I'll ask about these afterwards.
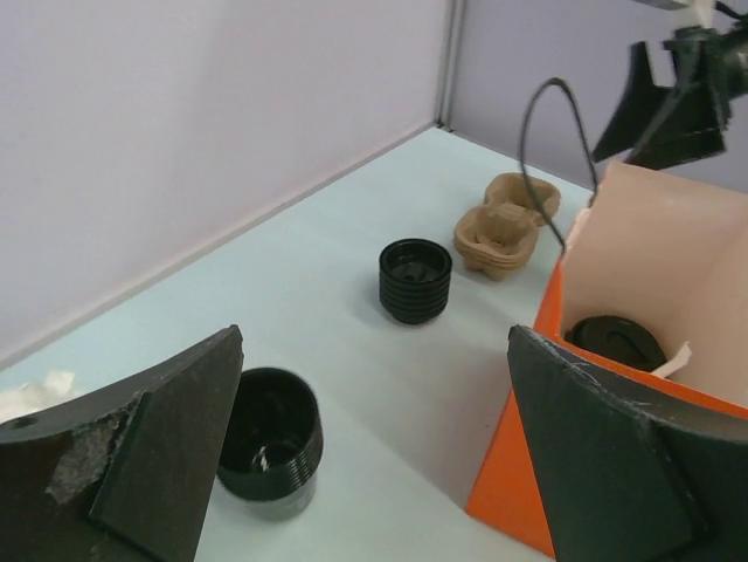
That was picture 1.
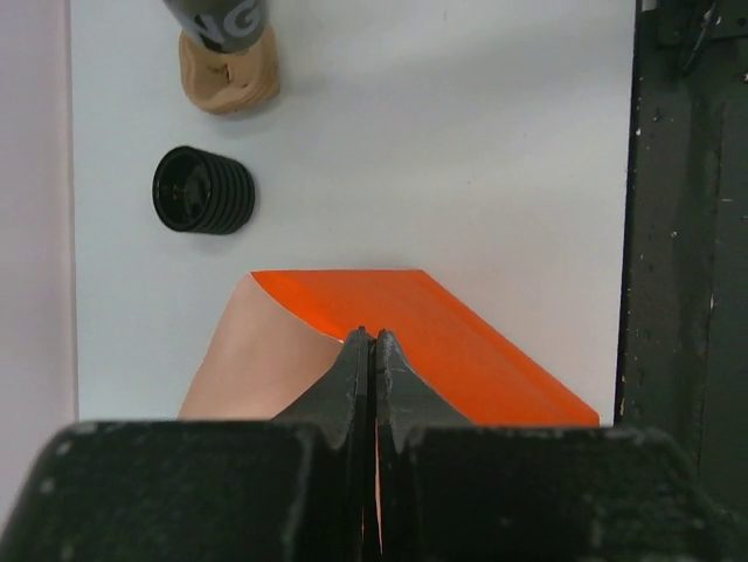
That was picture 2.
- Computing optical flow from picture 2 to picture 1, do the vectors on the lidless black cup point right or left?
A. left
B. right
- B
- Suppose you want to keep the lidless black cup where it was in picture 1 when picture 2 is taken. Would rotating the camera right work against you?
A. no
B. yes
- B
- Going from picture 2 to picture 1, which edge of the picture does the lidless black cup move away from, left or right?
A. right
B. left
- B
